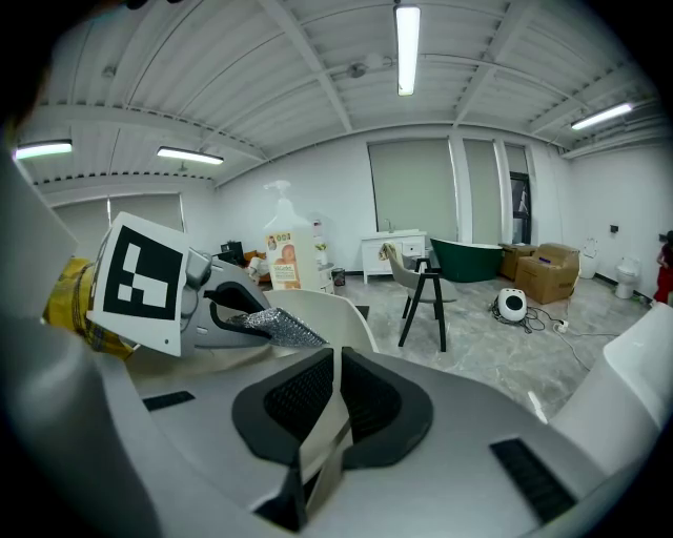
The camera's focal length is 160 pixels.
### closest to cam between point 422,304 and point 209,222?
point 422,304

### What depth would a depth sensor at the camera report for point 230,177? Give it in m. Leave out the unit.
3.09

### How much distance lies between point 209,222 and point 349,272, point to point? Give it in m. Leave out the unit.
3.75

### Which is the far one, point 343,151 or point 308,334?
point 343,151

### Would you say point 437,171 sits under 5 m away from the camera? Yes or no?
Yes

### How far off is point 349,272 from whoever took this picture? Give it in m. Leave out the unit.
3.09

